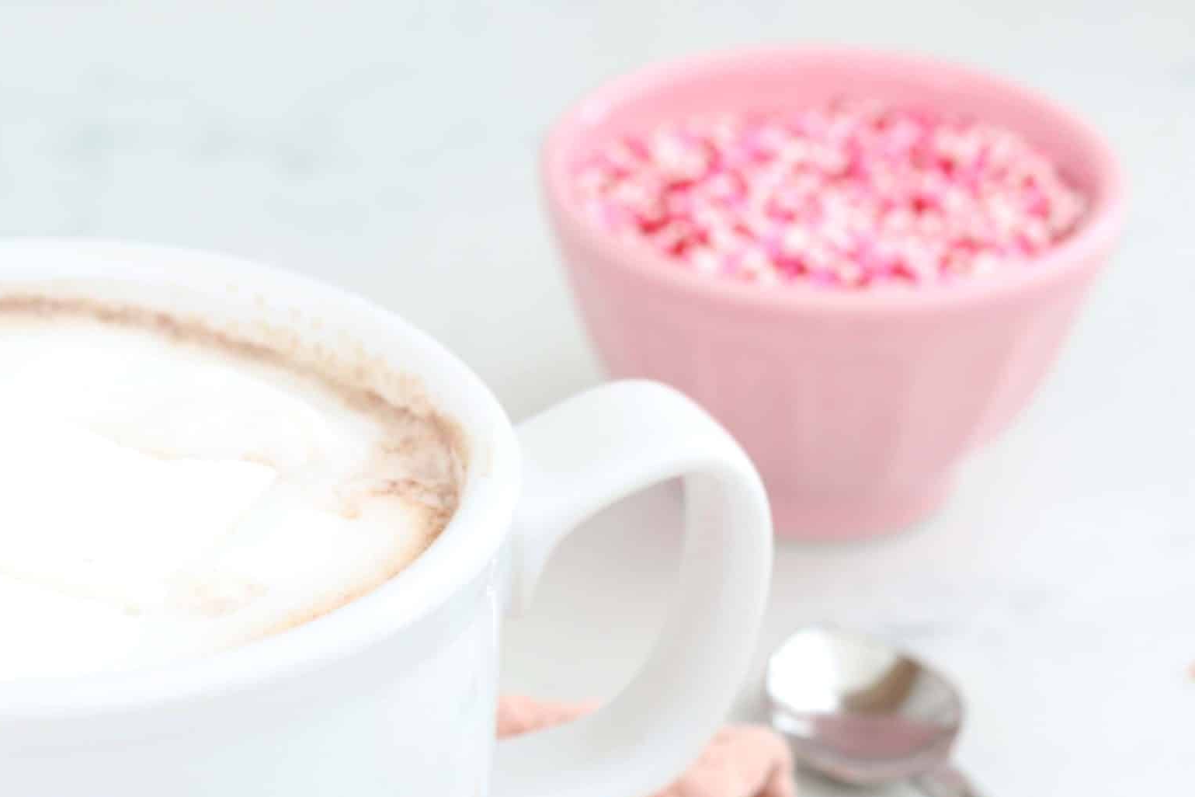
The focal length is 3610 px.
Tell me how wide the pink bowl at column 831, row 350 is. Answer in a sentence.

A grasp on the pink bowl at column 831, row 350 requires a jaw opening of about 7.9 centimeters.

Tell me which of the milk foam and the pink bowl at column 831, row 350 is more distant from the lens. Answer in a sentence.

Comparing how far the milk foam and the pink bowl at column 831, row 350 are from the camera, the farther is the pink bowl.

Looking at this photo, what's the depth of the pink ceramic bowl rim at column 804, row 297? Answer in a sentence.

The pink ceramic bowl rim at column 804, row 297 sits 51.3 centimeters from the camera.

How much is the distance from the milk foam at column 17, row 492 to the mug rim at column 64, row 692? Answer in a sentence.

distance from the milk foam at column 17, row 492 to the mug rim at column 64, row 692 is roughly 4.1 centimeters

